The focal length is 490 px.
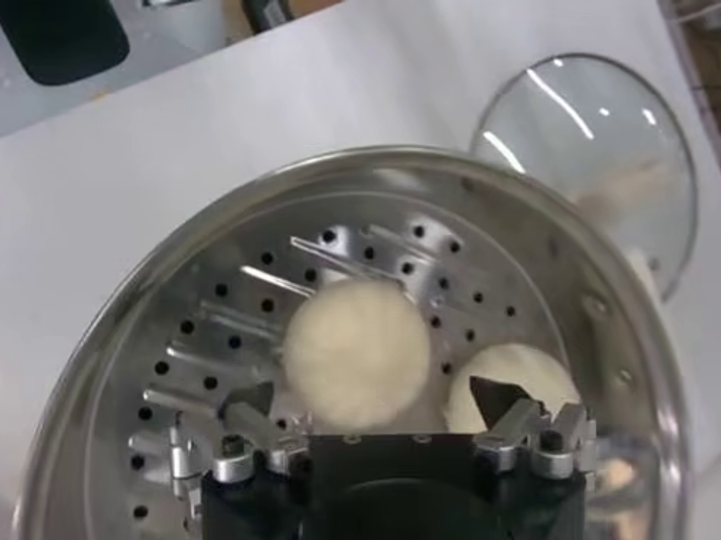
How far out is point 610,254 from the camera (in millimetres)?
238

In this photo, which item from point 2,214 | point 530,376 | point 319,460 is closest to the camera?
point 319,460

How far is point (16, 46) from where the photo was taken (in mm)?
790

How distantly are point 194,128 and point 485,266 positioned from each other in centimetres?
25.1

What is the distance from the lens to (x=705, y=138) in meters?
0.56

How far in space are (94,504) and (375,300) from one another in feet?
0.52

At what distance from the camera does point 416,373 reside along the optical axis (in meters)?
0.24

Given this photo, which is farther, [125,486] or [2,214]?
[2,214]

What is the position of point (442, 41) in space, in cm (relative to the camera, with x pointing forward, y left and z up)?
(45.6, -7.7, 21.3)

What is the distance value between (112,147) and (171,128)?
0.150 ft

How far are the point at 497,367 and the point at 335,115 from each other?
10.17 inches

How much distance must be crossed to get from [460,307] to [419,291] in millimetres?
28

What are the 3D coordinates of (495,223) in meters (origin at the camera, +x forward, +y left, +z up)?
(0.282, -0.078, 0.027)

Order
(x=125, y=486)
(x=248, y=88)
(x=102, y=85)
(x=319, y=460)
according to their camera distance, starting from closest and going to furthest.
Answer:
(x=319, y=460) < (x=125, y=486) < (x=248, y=88) < (x=102, y=85)

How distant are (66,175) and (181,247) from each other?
0.24m

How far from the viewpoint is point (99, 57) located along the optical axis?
822 millimetres

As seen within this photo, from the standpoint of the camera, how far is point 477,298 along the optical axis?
0.30m

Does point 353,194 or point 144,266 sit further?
point 353,194

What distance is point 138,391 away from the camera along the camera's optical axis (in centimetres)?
22.9

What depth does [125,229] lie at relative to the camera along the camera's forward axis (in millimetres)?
366

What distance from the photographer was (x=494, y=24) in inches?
18.70

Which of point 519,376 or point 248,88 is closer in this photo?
point 519,376

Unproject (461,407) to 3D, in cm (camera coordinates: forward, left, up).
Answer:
(27.0, -5.6, -7.6)
